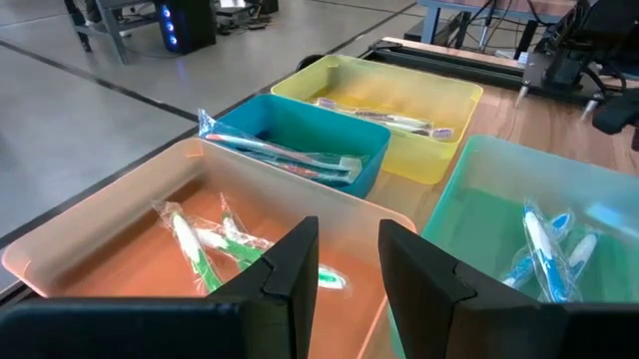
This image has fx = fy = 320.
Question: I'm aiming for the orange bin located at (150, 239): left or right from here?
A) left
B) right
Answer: A)

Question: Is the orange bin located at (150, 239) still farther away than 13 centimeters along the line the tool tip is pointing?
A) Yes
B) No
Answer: A)

